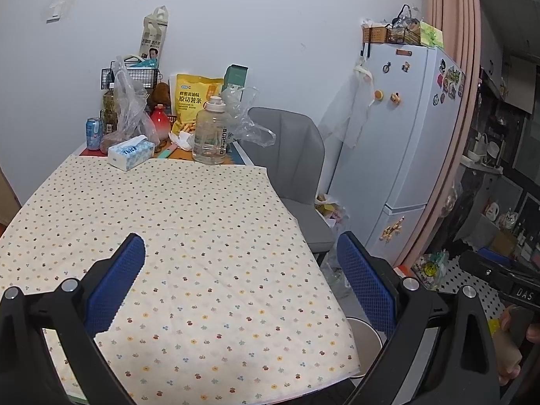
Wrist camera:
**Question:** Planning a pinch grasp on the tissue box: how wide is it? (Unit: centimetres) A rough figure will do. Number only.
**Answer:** 8

